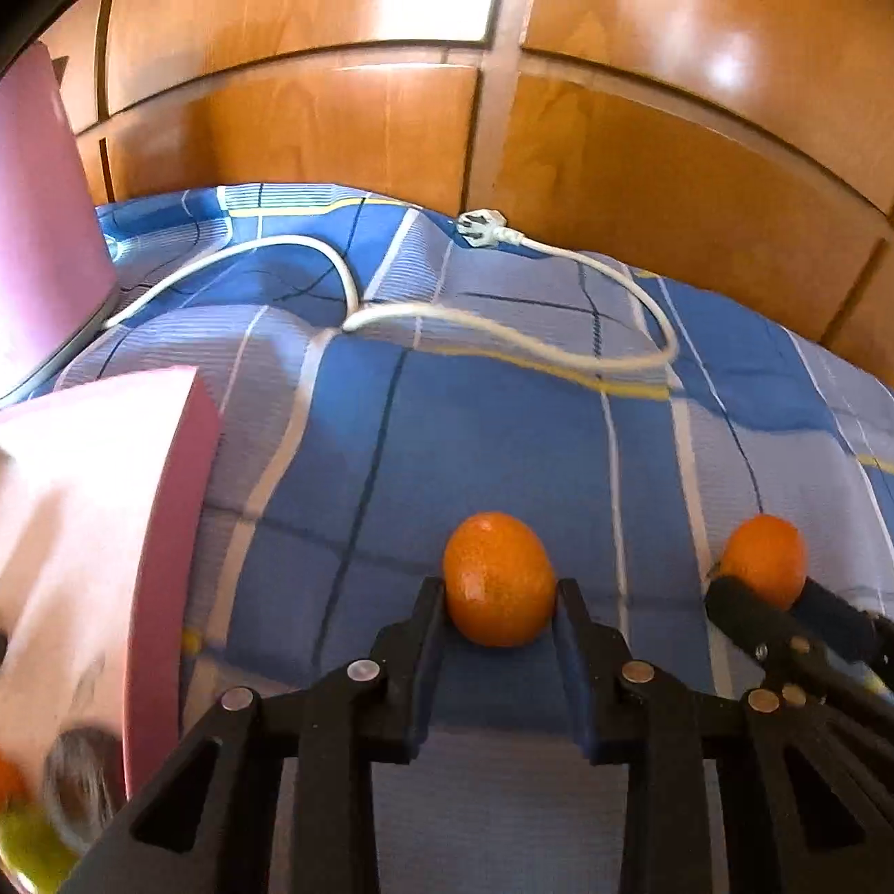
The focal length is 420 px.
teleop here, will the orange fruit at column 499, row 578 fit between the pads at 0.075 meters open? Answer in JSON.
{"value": true}
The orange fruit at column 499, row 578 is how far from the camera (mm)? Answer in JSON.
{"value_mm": 103}
